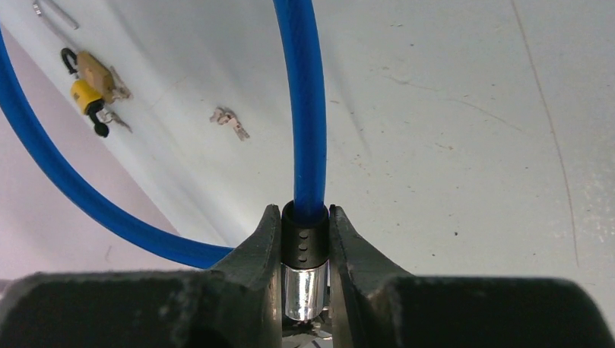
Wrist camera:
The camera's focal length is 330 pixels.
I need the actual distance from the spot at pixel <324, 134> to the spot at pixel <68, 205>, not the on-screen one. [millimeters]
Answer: 690
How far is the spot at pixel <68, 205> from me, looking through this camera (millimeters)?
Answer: 626
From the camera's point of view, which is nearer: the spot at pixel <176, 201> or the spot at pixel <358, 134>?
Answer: spot at pixel <358, 134>
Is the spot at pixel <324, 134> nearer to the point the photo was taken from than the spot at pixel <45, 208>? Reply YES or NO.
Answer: YES.
